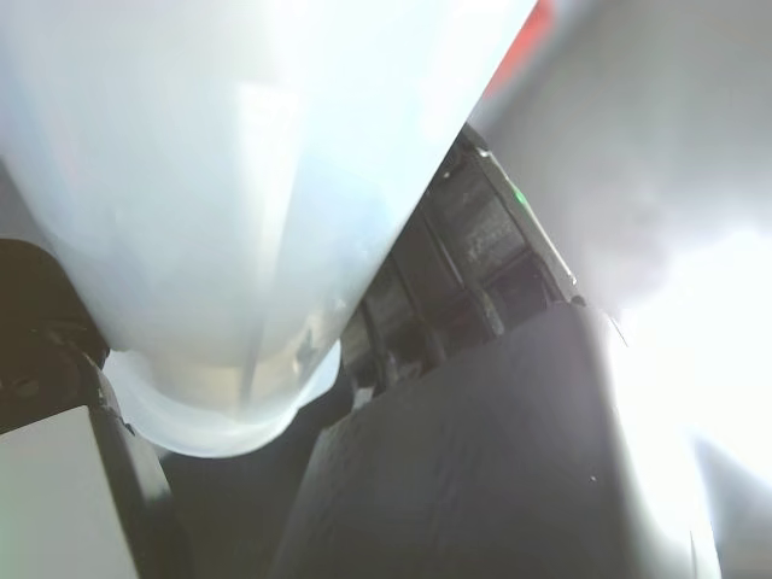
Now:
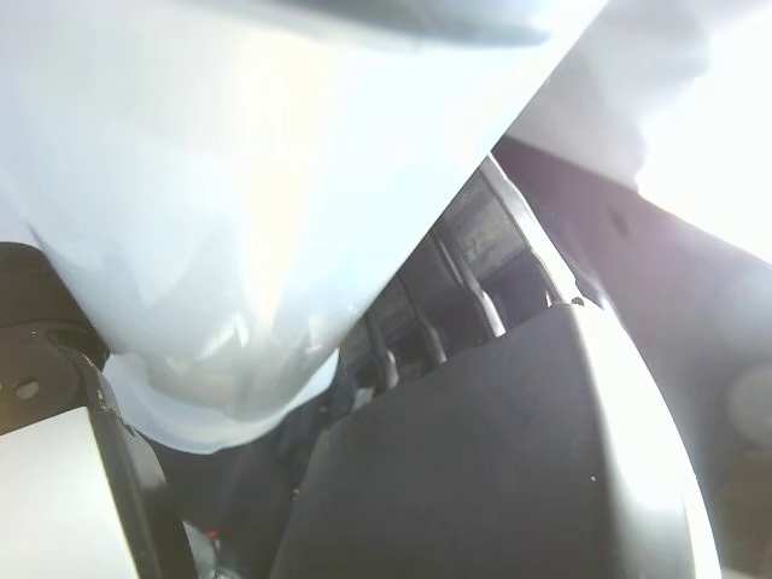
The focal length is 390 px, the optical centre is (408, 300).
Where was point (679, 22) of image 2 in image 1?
[655, 251]
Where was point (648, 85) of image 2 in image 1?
[627, 288]
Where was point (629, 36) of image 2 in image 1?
[616, 252]
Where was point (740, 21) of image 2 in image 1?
[700, 259]
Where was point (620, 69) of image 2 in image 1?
[607, 272]
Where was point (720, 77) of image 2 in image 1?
[683, 294]
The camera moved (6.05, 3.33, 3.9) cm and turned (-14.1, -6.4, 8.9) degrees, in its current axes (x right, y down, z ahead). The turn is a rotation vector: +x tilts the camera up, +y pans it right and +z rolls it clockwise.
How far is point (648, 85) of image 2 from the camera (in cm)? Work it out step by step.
In image 1: (627, 288)
Lens distortion: small
Corrected for the turn = (627, 288) rotated by (14.1, 6.4, -8.9) degrees = (689, 142)
Parallax in y = 142 − 85 = 57 px
Pixels from centre = 142 − 300 = -158 px
Depth = (focal length × move down − pixels from centre × move ahead) / parallax = (390 × 3.33 − (-158) × 3.9) / 57 = (1298.7 − (-616.2)) / 57 = 1914.9 / 57 = 33.6 cm
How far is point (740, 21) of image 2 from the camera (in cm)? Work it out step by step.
In image 1: (700, 259)
Lens distortion: too large to triangulate
Estimated depth ≈ 27.5 cm
